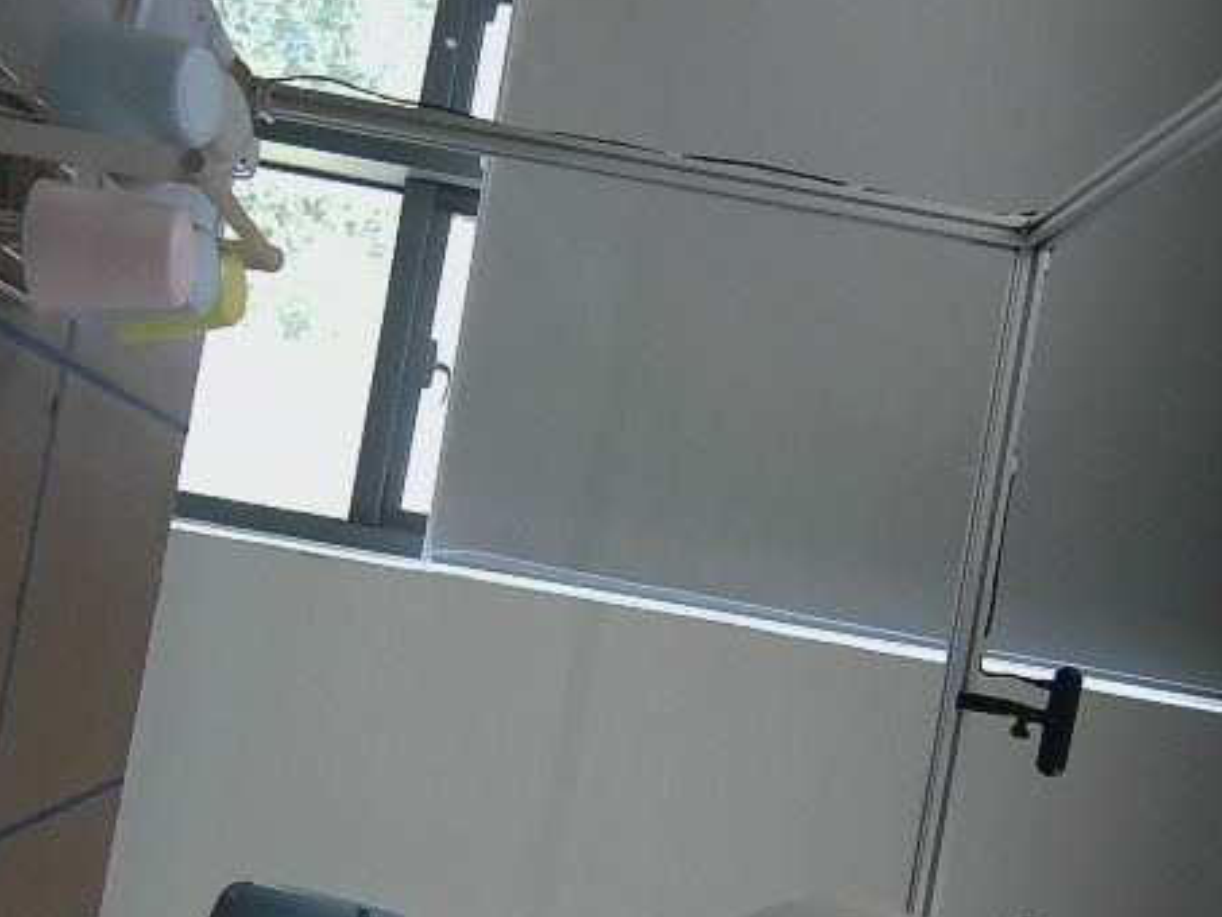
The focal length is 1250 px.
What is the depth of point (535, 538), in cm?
261.0
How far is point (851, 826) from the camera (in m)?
2.55
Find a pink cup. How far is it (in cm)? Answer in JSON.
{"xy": [106, 252], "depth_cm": 71.5}
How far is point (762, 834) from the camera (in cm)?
253.9
